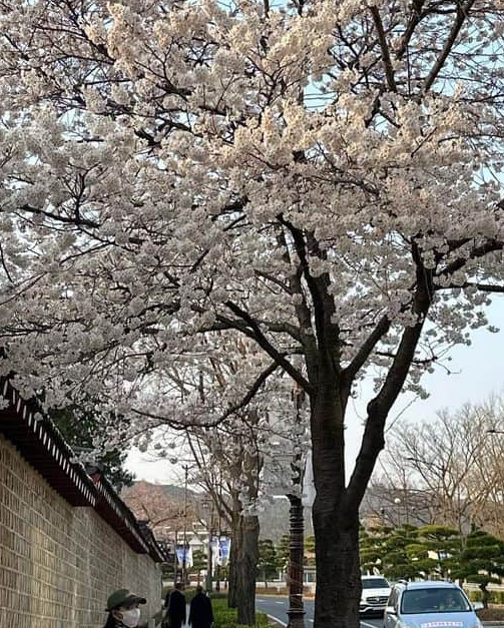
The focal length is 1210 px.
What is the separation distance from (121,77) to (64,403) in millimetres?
3300

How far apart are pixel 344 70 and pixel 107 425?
9774 millimetres

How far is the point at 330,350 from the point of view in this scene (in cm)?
1091

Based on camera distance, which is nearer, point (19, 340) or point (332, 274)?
point (19, 340)

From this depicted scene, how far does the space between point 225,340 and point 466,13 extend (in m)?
9.44

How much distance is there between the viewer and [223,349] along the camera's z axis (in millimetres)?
17493

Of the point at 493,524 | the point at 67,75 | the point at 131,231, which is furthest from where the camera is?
the point at 493,524

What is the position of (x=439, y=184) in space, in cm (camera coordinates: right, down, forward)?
(143, -99, 920)

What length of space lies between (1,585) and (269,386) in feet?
23.2

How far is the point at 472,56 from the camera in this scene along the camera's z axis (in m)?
11.4

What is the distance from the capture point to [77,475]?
1691 centimetres

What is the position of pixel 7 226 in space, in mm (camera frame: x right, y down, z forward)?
(-1850, -665, 9386)

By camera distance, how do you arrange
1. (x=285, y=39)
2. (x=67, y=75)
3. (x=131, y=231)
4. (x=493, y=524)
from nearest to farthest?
(x=285, y=39) → (x=131, y=231) → (x=67, y=75) → (x=493, y=524)

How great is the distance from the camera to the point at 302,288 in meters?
11.7

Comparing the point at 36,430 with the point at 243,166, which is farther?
the point at 36,430

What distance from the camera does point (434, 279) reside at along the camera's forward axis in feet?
31.7

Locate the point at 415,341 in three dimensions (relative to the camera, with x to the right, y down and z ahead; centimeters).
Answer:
(140, 23, 1032)

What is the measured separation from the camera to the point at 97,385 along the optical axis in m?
12.0

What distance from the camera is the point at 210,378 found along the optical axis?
29647 mm

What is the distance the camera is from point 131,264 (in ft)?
32.7

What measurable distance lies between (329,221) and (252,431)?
1024cm

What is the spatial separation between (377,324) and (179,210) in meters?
2.76

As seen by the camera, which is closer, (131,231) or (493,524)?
(131,231)
